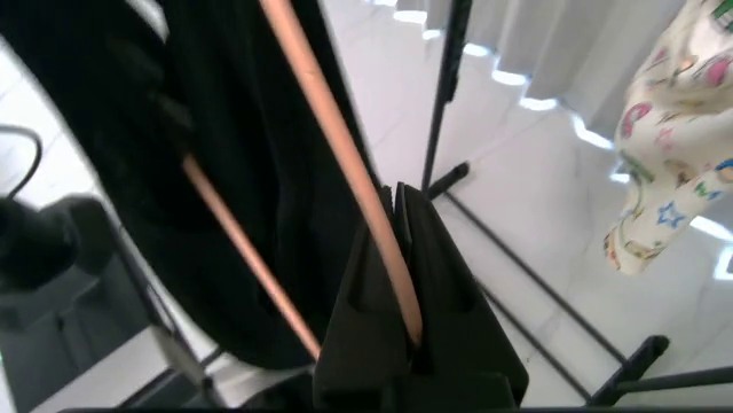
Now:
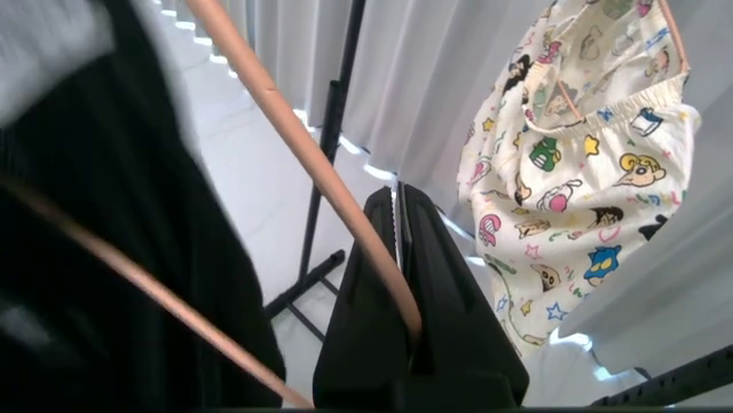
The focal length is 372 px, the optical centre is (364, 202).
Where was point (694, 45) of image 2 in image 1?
out of view
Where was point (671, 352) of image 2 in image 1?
out of view
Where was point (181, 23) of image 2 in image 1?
out of view
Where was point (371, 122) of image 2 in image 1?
[503, 16]
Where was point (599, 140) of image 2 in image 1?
out of view
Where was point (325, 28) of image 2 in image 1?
out of view
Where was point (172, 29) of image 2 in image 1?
out of view
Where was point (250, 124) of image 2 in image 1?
[370, 34]
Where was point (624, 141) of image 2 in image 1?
out of view
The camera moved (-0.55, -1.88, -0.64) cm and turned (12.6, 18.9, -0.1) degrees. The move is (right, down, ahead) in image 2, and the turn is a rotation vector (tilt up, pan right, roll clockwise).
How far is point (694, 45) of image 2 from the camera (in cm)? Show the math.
Same point in image 1: out of view, so can't triangulate
Depth by eye: about 77.7 cm
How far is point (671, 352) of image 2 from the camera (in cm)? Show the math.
Same point in image 1: out of view, so can't triangulate
Depth by eye: about 103.2 cm
